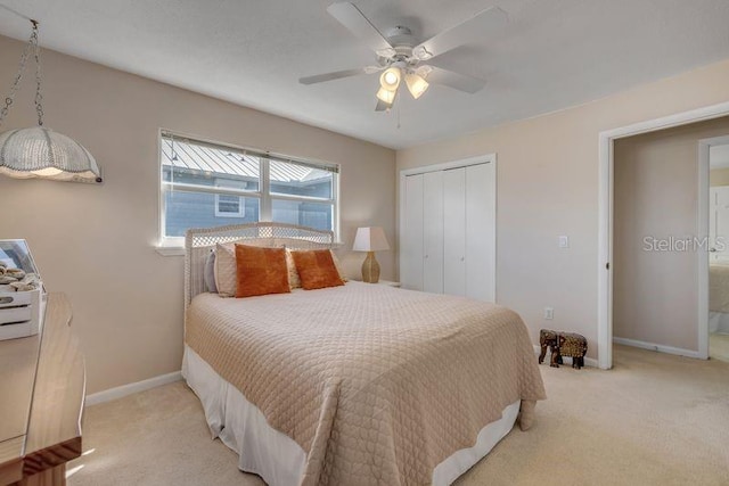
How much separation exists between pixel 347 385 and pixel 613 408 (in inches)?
86.7

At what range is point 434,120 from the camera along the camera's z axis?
11.4 feet

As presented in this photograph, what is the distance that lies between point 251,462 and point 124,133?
7.99 ft

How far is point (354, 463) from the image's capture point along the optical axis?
3.59 ft

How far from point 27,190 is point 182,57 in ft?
4.34

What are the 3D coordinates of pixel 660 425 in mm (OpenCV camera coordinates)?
(1843, 1136, 2072)

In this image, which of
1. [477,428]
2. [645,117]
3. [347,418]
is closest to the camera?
[347,418]

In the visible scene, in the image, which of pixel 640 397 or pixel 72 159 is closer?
pixel 72 159

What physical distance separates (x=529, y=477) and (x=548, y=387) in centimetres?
118

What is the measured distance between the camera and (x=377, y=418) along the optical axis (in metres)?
1.13

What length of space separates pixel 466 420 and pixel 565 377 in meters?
1.78

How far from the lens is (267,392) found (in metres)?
1.46

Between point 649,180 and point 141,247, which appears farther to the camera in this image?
point 649,180

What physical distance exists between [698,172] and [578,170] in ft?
4.01

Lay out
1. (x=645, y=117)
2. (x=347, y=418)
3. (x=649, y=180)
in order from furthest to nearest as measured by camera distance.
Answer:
(x=649, y=180), (x=645, y=117), (x=347, y=418)

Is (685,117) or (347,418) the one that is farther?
(685,117)

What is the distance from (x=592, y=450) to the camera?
1.84 metres

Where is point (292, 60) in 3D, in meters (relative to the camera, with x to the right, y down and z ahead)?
(-0.50, -1.27, 2.32)

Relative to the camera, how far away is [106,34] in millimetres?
2033

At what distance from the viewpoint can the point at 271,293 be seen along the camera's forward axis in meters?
2.69

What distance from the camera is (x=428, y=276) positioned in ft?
14.3

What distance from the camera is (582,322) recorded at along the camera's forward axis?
10.2ft

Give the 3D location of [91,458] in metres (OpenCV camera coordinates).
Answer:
(-1.47, 1.16, 1.79)
